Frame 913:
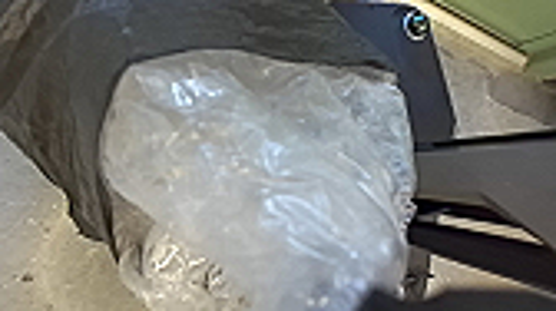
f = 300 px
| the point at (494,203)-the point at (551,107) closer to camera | the point at (494,203) |
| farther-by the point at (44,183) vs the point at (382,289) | 44.8 cm |
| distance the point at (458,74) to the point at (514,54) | 29.5 cm |
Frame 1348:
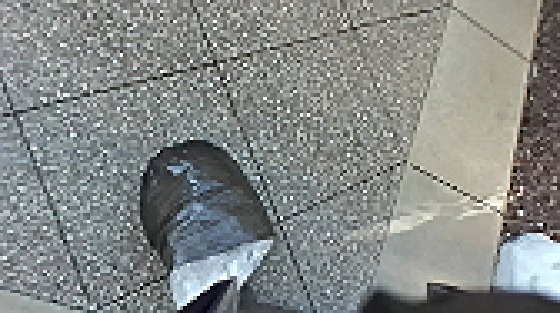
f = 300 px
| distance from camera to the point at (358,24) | 122.6 cm |
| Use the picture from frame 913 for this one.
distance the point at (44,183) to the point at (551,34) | 155.5 cm |
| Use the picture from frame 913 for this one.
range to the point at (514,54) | 109.8 cm |
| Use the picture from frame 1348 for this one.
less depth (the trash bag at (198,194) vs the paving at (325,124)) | the trash bag |
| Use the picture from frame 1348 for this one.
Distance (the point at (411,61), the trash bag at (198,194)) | 108.5 cm |
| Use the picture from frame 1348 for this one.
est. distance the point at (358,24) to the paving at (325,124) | 46.3 cm |
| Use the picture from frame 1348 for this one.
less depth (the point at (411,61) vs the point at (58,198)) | the point at (58,198) |
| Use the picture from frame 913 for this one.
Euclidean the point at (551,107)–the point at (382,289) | 149.6 cm |
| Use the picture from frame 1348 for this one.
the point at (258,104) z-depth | 103.2 cm |
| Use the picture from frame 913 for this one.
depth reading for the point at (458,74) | 100.6 cm |
